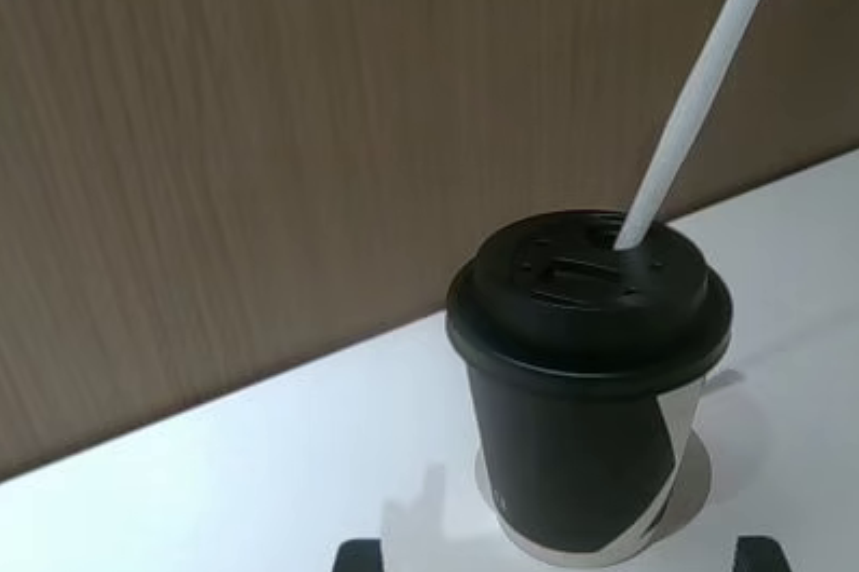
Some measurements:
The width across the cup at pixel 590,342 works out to 8.4 cm.
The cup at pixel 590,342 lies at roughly 24.3 cm from the camera.
